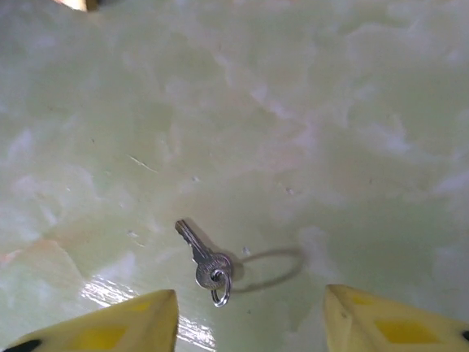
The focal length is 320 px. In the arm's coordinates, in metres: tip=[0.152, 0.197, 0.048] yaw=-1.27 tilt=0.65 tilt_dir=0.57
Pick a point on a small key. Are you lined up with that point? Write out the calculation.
Small key: pixel (210, 262)
Where the gripper would land, going straight down: (269, 283)
Gap right in the picture ≈ -0.025 m
Gap up in the picture ≈ 0.009 m
Picture right, in the arm's axes = (cos(yaw), sin(yaw)) = (cos(-1.27), sin(-1.27)) = (0.296, -0.955)
Picture up, in the arm's axes = (-sin(yaw), cos(yaw)) = (0.955, 0.296)
Move = gap right * picture right + gap up * picture up = -0.025 * (0.296, -0.955) + 0.009 * (0.955, 0.296) = (0.001, 0.027) m
New position = tip + move = (0.152, 0.197) + (0.001, 0.027) = (0.153, 0.224) m
Length of the move = sqrt(0.001^2 + 0.027^2) = 0.027 m
Lined up (within 0.02 m)? 0.027 >= 0.02, so no
